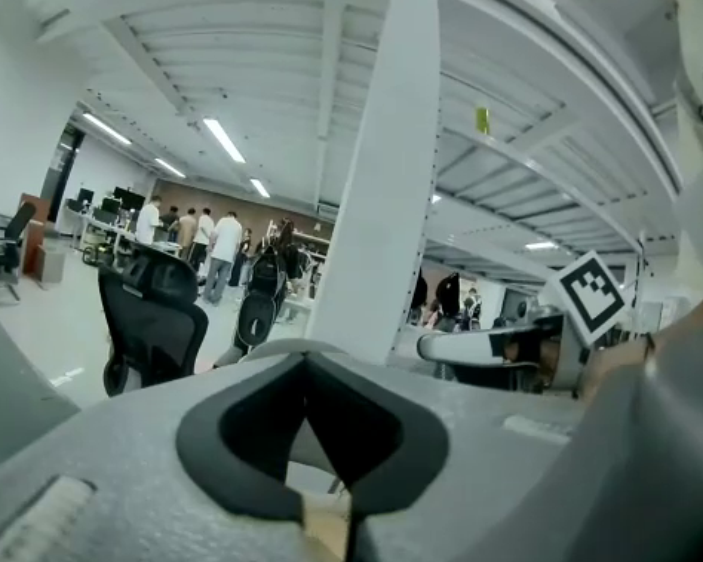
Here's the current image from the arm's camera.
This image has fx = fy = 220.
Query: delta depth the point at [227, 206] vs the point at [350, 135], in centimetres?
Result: 144.5 cm
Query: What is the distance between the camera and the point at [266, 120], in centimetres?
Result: 232.1 cm
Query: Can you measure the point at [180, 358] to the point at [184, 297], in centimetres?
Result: 25.4 cm
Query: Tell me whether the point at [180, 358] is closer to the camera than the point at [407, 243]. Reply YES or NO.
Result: NO
